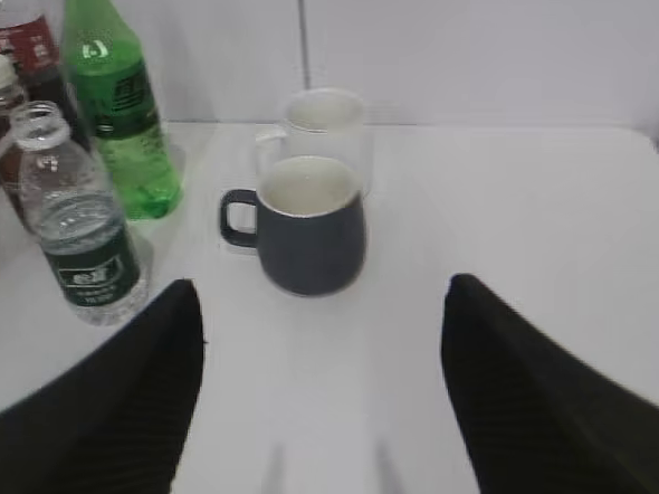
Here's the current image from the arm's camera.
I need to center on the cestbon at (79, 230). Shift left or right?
left

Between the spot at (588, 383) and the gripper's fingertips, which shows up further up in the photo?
the gripper's fingertips

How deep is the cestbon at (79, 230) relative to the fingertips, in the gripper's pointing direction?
~22.6 cm

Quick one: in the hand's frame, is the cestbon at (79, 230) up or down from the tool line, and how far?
9.1 cm down

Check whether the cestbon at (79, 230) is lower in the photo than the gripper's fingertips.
no

